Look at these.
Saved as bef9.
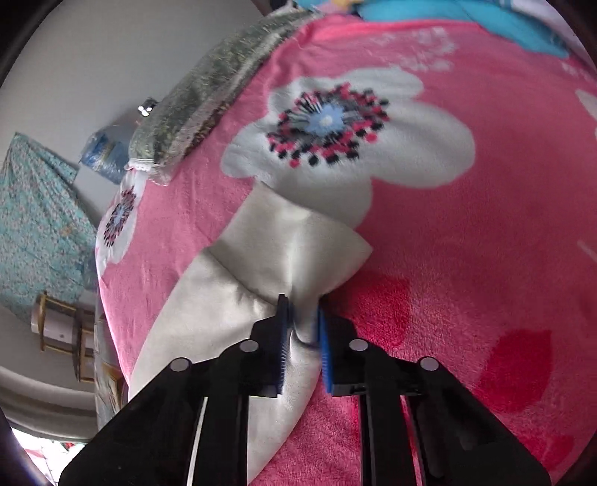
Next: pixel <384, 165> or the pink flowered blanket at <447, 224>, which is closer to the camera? The pink flowered blanket at <447, 224>.
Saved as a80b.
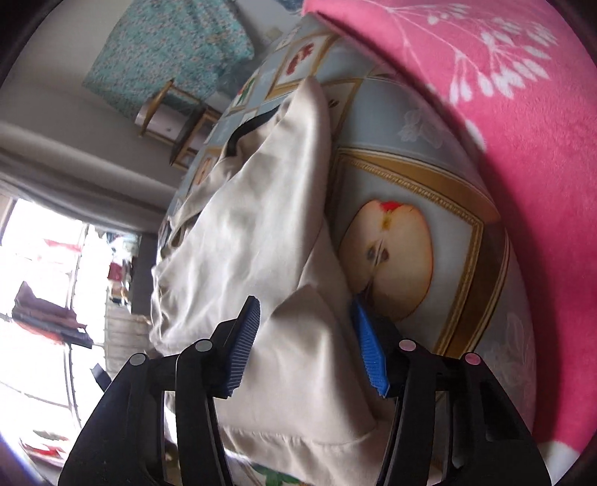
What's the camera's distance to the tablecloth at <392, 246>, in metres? 0.114 m.
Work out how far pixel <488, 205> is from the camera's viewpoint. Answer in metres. 0.090 m.
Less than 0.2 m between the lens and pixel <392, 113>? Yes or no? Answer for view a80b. Yes.
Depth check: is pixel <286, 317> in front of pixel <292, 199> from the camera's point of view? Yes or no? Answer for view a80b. Yes.
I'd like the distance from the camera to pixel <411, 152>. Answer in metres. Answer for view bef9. 0.115 m.
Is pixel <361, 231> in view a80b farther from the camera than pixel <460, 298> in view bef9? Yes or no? Yes.
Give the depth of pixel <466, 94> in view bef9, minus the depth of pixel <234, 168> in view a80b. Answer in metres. -0.151 m.
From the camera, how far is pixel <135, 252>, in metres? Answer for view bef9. 0.209 m.
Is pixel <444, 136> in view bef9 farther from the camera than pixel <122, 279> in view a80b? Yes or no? No.
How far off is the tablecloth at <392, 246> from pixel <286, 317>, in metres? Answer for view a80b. 0.068 m.
